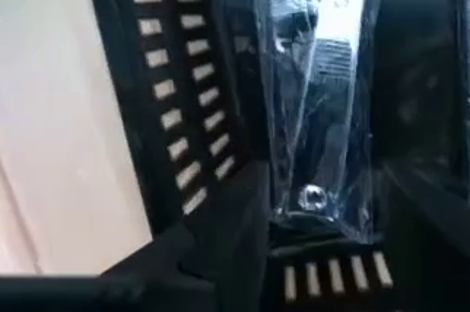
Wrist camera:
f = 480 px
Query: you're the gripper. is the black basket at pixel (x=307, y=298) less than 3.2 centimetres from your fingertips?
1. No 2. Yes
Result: 1. No
